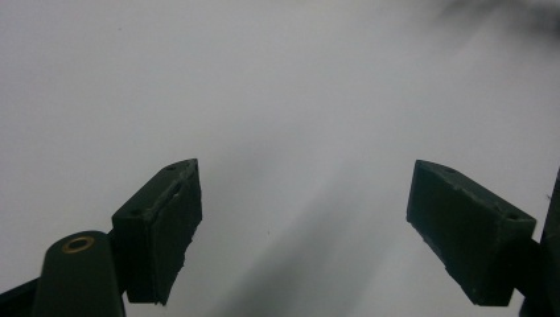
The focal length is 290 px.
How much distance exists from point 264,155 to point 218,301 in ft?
0.28

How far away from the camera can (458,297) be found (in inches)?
5.73

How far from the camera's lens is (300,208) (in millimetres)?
164

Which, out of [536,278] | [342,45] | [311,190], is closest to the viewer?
[536,278]

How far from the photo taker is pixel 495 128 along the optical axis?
0.700ft

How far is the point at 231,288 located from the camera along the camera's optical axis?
0.14 meters

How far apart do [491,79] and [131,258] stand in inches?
11.55

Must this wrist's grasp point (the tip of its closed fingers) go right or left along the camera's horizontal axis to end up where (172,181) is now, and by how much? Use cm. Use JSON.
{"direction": "left", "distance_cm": 4.0}

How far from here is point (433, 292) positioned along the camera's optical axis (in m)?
0.15

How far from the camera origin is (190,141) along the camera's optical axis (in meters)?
0.18

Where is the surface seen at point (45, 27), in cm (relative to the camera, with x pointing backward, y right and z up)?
(-22.5, -18.5, 10.4)

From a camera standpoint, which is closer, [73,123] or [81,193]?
[81,193]

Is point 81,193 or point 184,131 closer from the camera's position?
point 81,193

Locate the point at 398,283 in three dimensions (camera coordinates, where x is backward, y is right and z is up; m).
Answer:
(-0.147, 0.061, -0.064)

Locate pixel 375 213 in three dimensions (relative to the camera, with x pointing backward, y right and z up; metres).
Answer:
(-0.167, 0.056, -0.032)

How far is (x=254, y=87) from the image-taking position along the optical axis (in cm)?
21.1

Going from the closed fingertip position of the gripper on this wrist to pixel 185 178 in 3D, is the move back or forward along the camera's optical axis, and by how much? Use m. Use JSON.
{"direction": "back", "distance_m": 0.029}

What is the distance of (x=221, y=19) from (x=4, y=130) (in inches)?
6.87

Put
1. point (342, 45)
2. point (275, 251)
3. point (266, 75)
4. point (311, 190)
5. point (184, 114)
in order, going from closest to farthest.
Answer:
point (275, 251) → point (311, 190) → point (184, 114) → point (266, 75) → point (342, 45)

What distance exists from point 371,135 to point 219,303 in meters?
0.14

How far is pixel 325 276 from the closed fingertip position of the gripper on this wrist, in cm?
6.2

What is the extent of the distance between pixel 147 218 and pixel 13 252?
125mm

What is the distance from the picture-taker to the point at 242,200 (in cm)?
16.3

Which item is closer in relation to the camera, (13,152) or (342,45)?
(13,152)

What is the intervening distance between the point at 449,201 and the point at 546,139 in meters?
0.20

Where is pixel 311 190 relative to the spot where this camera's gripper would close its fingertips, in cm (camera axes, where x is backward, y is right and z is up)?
(-5.7, 0.9, -1.2)

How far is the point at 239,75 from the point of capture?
21.6 cm
